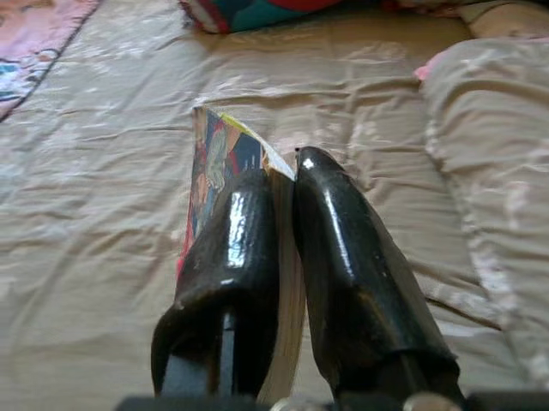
[INFO] the point at (21, 240) distance from lens: 48.1cm
[INFO] the point at (139, 350) depth: 36.9cm
[INFO] Euclidean the point at (21, 240)–the point at (125, 323): 22.5cm
[INFO] the point at (125, 323) z distance from camera: 39.1cm
[INFO] depth reading for the point at (138, 246): 45.6cm
[INFO] deeper object, the point at (527, 249) vs the point at (527, 58): the point at (527, 58)
